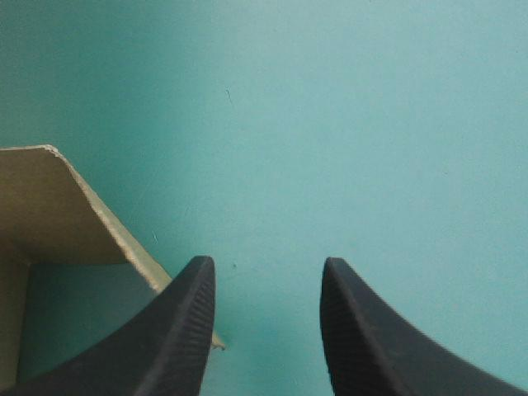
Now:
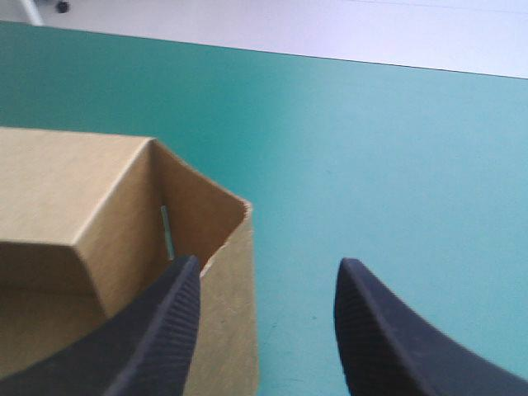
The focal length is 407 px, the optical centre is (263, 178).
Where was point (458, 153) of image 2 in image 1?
[369, 55]
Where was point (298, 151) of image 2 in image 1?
[193, 76]
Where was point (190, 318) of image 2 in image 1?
on the gripper
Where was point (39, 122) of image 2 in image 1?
out of view
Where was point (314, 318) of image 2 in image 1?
[233, 269]
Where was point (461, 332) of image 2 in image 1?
[376, 255]
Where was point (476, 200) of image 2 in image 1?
[388, 110]
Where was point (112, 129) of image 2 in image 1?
out of view
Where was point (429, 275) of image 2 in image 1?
[344, 203]
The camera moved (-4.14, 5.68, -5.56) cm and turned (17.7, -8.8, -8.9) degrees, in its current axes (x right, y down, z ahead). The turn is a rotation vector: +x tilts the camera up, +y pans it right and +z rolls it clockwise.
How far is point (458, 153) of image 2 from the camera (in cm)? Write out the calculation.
Match in image 1: (369, 55)
Lens distortion: small
With the camera's turn undone = (369, 55) rotated by (-17.7, 8.8, 8.9) degrees = (442, 204)
Shift in y = 204 - 153 = 51 px
Pixels from centre = 204 - 178 = 26 px
Depth = (focal length · move down - pixels from centre · move ahead) / shift = (407 · 5.68 - 26 · (-5.56)) / 51 = (2311.76 - (-144.56)) / 51 = 2456.32 / 51 = 48.2 cm
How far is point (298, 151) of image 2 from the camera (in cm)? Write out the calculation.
Match in image 1: (193, 76)
Lens distortion: small
With the camera's turn undone = (193, 76) rotated by (-17.7, 8.8, 8.9) degrees = (264, 200)
Shift in y = 200 - 151 = 49 px
Pixels from centre = 200 - 178 = 22 px
Depth = (focal length · move down - pixels from centre · move ahead) / shift = (407 · 5.68 - 22 · (-5.56)) / 49 = (2311.76 - (-122.32)) / 49 = 2434.08 / 49 = 49.7 cm
